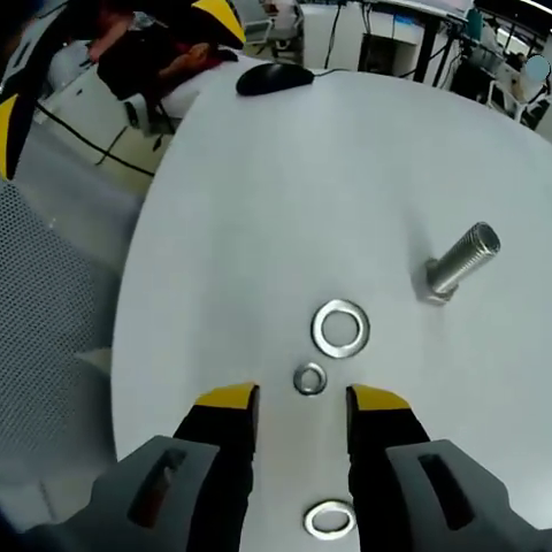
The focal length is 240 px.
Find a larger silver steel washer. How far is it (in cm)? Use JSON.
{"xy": [340, 328], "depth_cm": 13.8}
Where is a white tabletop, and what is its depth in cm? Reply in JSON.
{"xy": [259, 207], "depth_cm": 17.3}
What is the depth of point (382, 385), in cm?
12.5
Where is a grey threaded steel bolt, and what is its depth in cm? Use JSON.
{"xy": [462, 262], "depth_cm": 10.2}
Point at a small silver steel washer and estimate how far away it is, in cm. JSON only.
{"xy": [311, 380], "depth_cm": 12.8}
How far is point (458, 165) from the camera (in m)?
0.19
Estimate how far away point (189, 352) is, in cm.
13.5
